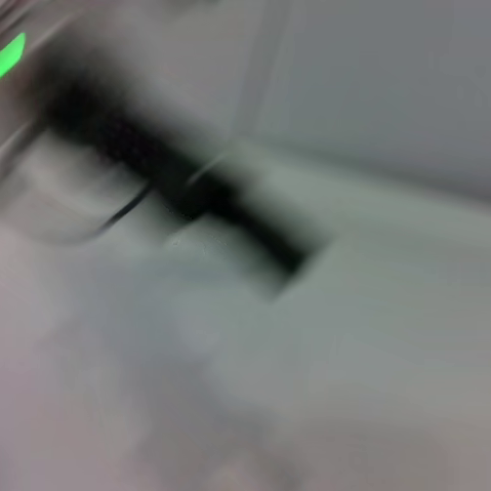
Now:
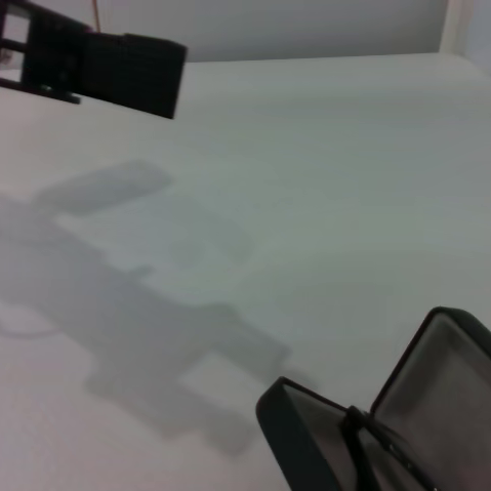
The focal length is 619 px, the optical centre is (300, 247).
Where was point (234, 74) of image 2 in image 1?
[307, 192]
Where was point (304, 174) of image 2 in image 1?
[344, 306]
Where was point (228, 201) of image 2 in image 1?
[269, 314]
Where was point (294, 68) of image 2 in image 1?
[362, 200]
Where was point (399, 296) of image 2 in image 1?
[397, 453]
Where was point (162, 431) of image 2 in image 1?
out of view
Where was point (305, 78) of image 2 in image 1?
[369, 212]
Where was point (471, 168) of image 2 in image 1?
out of view
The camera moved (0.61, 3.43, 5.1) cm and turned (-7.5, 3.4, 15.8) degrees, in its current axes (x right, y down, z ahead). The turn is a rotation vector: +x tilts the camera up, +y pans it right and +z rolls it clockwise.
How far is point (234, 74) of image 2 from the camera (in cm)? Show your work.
In image 1: (307, 192)
Lens distortion: small
With the camera's turn undone = (307, 192) rotated by (7.5, -3.4, -15.8) degrees = (244, 115)
Parallax in y = 115 - 74 = 41 px
Pixels from centre = 115 - 247 = -132 px
Depth = (focal length * move down - pixels from centre * move ahead) / parallax = (619 * 3.43 - (-132) * 5.1) / 41 = (2123.17 - (-673.2)) / 41 = 2796.37 / 41 = 68.2 cm
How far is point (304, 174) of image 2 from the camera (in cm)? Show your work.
In image 1: (344, 306)
Lens distortion: small
With the camera's turn undone = (344, 306) rotated by (7.5, -3.4, -15.8) degrees = (311, 217)
Parallax in y = 217 - 174 = 43 px
Pixels from centre = 217 - 247 = -30 px
Depth = (focal length * move down - pixels from centre * move ahead) / parallax = (619 * 3.43 - (-30) * 5.1) / 43 = (2123.17 - (-153)) / 43 = 2276.17 / 43 = 52.9 cm
